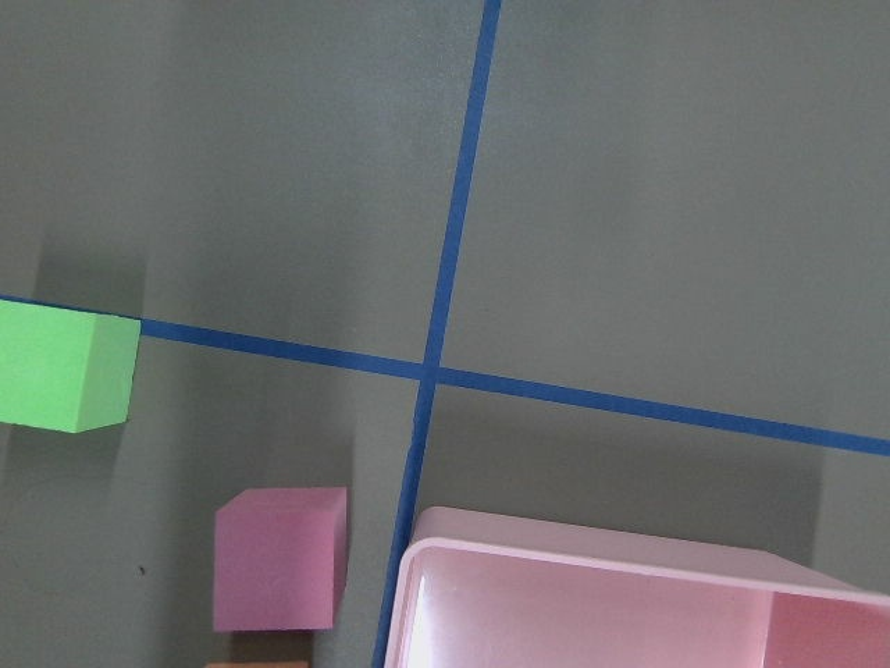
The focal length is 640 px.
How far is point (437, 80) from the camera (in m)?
0.396
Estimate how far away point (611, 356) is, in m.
0.399
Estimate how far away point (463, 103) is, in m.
0.397
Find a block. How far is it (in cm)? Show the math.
Location: (280, 562)
Opposite edges: (280, 489), (280, 629)
Apparent size = 629 - 489 = 140 px
True size ≈ 7.6 cm
Depth = focal length * true size / apparent size = 640 * 7.6 / 140 = 34.7 cm
